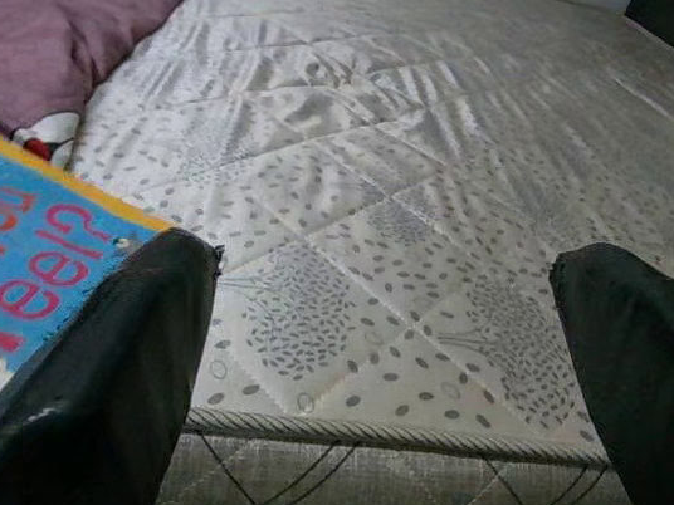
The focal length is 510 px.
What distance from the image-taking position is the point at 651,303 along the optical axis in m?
0.072

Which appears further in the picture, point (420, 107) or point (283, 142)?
point (420, 107)

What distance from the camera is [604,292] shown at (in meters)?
0.083

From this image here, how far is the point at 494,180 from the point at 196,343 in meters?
0.452

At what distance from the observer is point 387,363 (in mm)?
299

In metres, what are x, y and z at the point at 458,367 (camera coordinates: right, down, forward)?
(0.074, 0.070, 0.309)

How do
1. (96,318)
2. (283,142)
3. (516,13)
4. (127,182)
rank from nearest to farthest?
(96,318) < (127,182) < (283,142) < (516,13)

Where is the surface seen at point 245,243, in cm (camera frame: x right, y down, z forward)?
(-6.1, -0.6, 34.6)

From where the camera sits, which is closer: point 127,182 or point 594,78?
point 127,182

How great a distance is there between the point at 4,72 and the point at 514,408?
0.420 m

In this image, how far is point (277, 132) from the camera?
1.527ft

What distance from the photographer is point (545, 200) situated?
0.491 m

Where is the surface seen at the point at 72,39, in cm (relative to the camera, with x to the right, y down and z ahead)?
(-22.1, -17.8, 42.2)

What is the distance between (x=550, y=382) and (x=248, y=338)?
0.188 meters

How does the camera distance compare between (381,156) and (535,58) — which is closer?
(381,156)

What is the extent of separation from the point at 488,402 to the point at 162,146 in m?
0.305

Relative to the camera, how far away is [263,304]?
12.15 inches

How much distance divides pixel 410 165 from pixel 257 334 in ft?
0.833

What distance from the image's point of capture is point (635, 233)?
19.13 inches

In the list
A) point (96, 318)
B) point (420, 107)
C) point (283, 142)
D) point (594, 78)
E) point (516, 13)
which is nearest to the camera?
point (96, 318)

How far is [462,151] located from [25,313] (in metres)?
0.417

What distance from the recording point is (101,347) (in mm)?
61

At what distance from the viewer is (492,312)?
1.155ft
